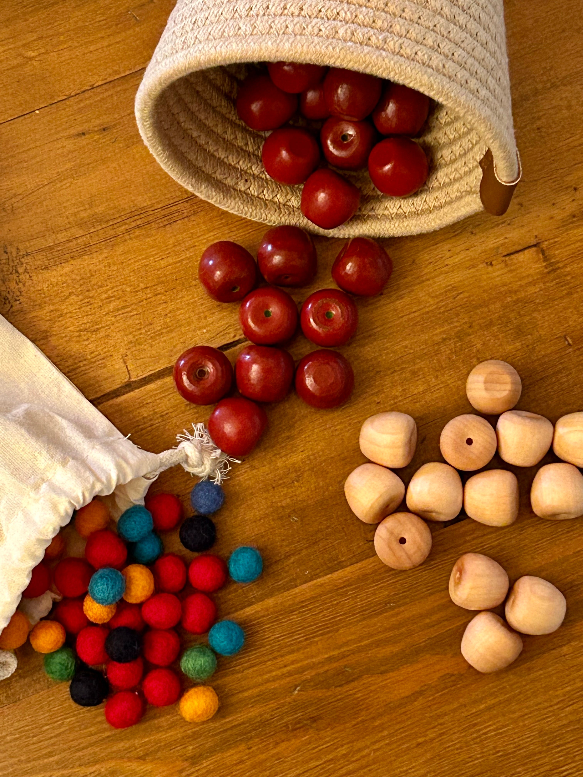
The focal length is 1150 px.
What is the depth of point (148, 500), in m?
0.438
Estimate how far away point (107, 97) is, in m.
0.468
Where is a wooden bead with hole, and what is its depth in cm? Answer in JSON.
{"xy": [373, 492], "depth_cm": 42.0}
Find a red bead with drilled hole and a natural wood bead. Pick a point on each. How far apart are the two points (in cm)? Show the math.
Red bead with drilled hole: at (362, 267), depth ≈ 43.0 cm
Natural wood bead: at (490, 643), depth ≈ 41.3 cm
Offset in the image plane ≈ 14.4 cm
Depth offset = 43.0 − 41.3 = 1.7 cm
Total distance = √(offset in the image plane² + depth offset²) = √(14.4² + 1.7²) = 14.5 cm
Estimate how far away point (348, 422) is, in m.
0.440
